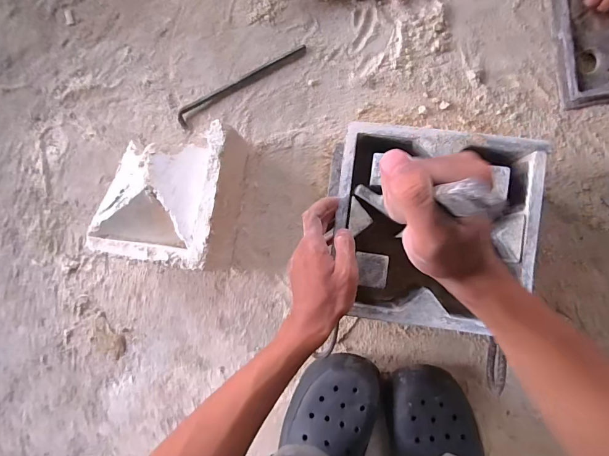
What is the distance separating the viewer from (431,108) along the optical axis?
537 millimetres

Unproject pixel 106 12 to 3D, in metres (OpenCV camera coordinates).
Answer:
(-0.332, -0.362, 0.599)

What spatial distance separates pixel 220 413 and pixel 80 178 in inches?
18.85

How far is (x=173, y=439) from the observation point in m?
0.301

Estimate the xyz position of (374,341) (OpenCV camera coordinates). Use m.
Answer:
(0.106, 0.172, 0.534)

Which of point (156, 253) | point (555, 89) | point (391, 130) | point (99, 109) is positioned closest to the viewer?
point (391, 130)

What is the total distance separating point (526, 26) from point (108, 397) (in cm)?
86.3

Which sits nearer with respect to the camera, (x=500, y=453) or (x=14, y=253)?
(x=500, y=453)

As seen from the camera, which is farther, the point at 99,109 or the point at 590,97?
the point at 99,109

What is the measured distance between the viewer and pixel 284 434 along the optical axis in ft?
1.596

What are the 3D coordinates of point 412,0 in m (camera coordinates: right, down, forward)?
(0.167, -0.351, 0.541)

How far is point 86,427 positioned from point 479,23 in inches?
34.59

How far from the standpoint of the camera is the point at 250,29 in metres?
0.564

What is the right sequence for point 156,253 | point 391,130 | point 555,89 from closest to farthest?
point 391,130 < point 156,253 < point 555,89

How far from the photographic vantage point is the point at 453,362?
0.516 m

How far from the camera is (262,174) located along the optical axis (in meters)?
0.557

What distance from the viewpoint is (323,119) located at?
556mm

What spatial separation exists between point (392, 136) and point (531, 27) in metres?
0.326

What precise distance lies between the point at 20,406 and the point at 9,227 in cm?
29.5

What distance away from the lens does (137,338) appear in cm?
56.2

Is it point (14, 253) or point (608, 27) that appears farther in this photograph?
point (14, 253)

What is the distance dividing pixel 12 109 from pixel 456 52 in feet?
2.420

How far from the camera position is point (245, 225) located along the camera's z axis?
1.830 ft
